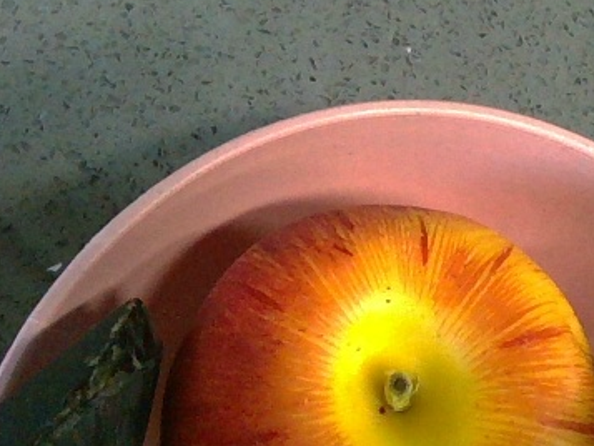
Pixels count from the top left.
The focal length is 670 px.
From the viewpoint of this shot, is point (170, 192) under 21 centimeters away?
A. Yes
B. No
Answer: A. Yes
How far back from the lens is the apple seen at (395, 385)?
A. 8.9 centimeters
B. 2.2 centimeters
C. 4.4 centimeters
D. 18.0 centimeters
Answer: A. 8.9 centimeters
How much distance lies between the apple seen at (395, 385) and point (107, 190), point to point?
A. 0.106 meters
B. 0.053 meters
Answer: A. 0.106 meters
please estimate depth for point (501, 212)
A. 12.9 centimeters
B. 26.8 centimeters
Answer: A. 12.9 centimeters
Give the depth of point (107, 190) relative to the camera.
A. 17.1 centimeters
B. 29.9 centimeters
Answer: A. 17.1 centimeters
